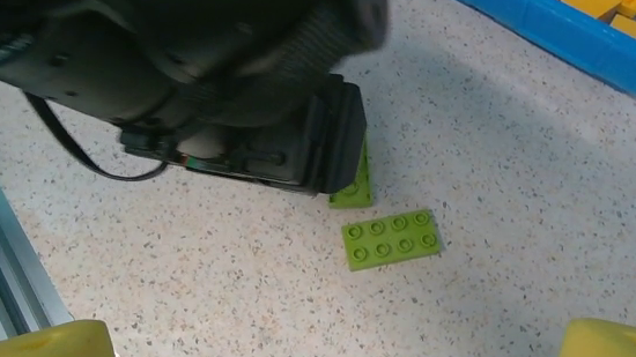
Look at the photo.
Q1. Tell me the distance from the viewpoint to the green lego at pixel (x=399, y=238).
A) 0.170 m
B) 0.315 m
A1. B) 0.315 m

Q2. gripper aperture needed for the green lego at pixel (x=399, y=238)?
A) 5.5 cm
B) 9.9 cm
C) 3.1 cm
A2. C) 3.1 cm

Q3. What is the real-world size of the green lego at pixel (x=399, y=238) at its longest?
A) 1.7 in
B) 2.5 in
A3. B) 2.5 in

